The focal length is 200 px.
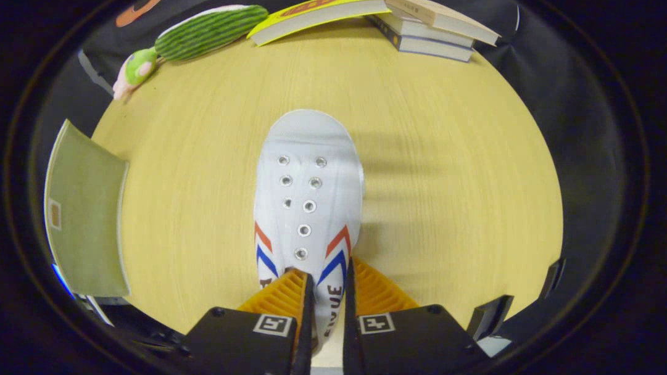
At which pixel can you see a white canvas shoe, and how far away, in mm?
[305,199], 124 mm

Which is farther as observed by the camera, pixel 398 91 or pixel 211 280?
pixel 398 91

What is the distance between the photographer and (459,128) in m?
0.210

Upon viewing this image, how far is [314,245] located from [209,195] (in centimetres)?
13.9

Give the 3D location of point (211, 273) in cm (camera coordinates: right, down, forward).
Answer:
(-12.3, 10.3, 15.6)

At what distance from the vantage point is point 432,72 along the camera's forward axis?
0.804 ft

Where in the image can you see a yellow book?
[320,13]

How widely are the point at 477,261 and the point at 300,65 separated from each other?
1.274 feet

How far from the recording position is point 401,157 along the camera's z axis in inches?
7.77

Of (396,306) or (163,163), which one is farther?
(163,163)

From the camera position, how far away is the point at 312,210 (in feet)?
0.405

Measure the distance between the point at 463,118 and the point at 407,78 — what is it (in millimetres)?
107

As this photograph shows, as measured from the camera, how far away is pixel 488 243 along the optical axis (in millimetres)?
169

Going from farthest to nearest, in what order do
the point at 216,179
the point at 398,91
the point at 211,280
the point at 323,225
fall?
the point at 398,91 → the point at 216,179 → the point at 211,280 → the point at 323,225

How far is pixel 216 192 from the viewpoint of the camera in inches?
7.26

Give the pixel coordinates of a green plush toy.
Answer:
[195, 39]

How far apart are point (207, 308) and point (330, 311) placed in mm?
146

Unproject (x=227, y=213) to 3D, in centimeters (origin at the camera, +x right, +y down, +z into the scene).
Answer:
(-10.6, 3.0, 17.8)

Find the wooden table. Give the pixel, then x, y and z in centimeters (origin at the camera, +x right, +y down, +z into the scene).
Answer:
(448, 173), at (12.8, -1.7, 19.2)

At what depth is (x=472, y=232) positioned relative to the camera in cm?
17.3

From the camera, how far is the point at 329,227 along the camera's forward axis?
0.401 ft
